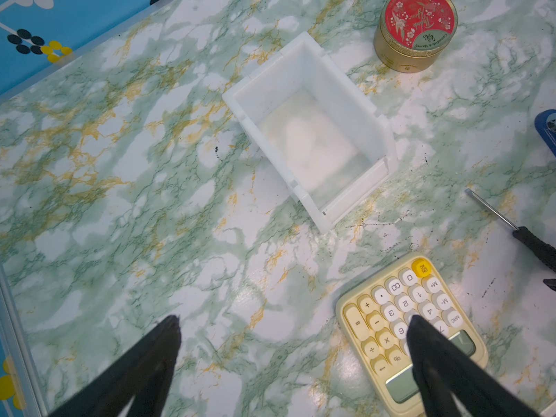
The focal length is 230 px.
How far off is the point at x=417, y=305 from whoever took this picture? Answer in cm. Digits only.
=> 26.4
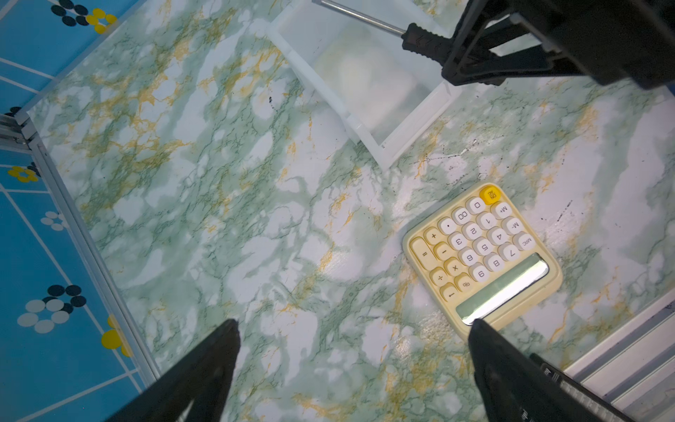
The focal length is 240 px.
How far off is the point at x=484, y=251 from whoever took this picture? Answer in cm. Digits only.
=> 25.4
